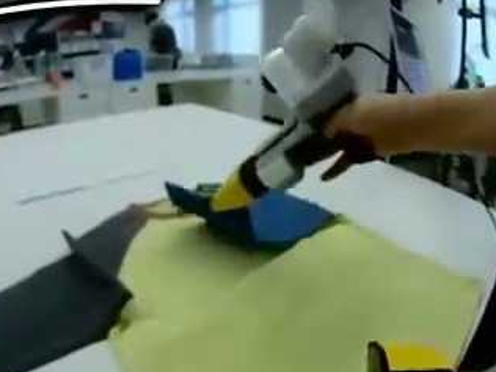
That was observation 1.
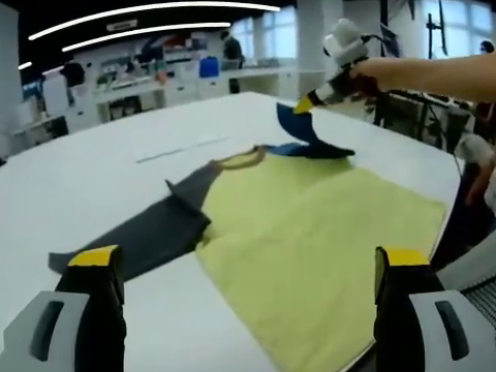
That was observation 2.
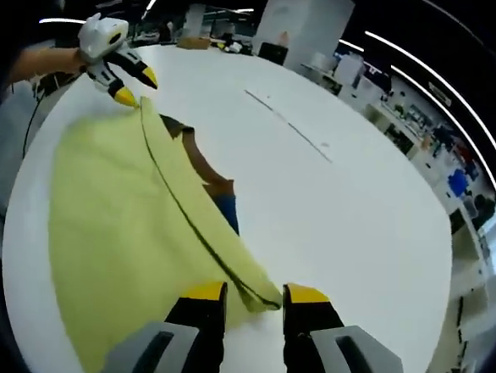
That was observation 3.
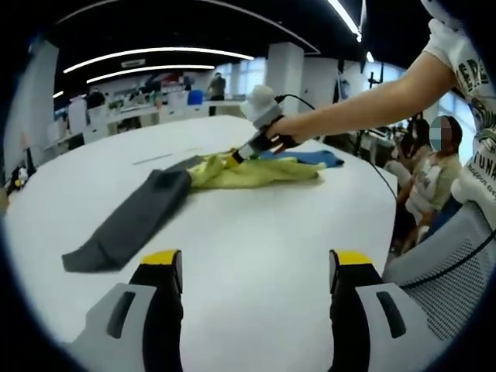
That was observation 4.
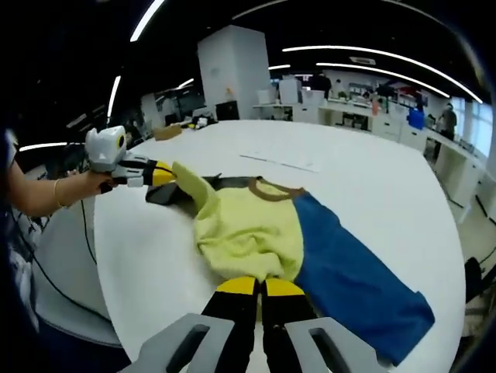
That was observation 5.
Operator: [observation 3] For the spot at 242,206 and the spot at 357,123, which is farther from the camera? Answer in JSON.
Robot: {"estimate": "spot at 357,123"}
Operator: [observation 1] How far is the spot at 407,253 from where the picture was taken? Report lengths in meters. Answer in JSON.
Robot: {"estimate_m": 0.409}
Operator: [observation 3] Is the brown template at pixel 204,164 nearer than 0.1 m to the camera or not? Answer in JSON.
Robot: {"estimate": false}
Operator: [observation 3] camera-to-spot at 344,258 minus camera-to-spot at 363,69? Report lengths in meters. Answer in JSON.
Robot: {"estimate_m": -1.388}
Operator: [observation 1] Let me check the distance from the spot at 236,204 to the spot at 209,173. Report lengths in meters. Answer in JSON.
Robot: {"estimate_m": 0.274}
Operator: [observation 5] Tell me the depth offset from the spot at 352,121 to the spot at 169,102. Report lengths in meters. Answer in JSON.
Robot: {"estimate_m": 0.688}
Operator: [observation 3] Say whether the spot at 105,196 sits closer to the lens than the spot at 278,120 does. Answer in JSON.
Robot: {"estimate": true}
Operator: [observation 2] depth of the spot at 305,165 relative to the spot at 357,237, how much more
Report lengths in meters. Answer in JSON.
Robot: {"estimate_m": 0.170}
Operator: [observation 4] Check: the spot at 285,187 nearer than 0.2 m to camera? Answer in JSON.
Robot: {"estimate": false}
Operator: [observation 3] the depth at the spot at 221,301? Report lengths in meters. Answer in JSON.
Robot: {"estimate_m": 0.077}
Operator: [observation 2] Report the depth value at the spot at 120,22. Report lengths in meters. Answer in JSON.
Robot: {"estimate_m": 3.486}
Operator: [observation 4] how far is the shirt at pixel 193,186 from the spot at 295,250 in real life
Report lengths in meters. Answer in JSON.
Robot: {"estimate_m": 0.219}
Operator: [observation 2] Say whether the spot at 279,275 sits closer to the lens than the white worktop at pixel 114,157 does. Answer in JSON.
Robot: {"estimate": true}
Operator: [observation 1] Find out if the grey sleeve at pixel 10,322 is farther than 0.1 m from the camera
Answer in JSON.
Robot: {"estimate": true}
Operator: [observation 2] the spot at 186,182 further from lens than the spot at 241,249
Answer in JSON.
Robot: {"estimate": true}
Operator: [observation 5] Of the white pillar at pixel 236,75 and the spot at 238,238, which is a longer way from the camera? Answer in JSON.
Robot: {"estimate": "white pillar at pixel 236,75"}
